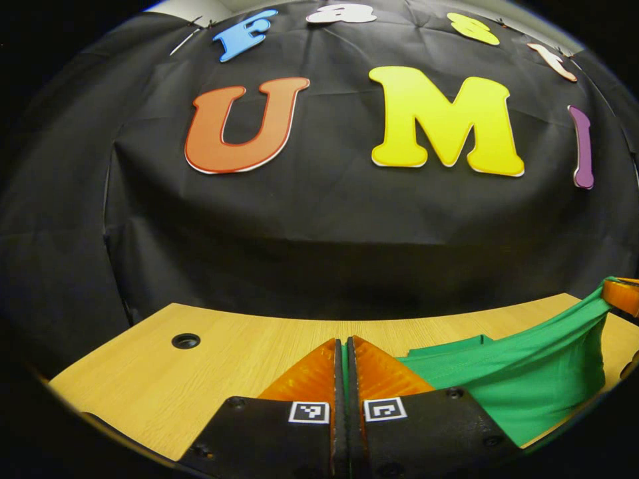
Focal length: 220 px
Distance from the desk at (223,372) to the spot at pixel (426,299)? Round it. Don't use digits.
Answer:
forty-two centimetres
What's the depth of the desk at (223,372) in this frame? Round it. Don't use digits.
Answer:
twenty-two centimetres
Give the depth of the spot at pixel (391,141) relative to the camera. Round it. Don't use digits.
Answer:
thirty-seven centimetres
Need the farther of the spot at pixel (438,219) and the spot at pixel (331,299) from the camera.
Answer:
the spot at pixel (331,299)
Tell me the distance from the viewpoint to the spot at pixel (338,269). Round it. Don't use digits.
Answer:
forty-three centimetres
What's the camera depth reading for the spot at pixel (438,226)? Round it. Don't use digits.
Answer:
thirty-eight centimetres
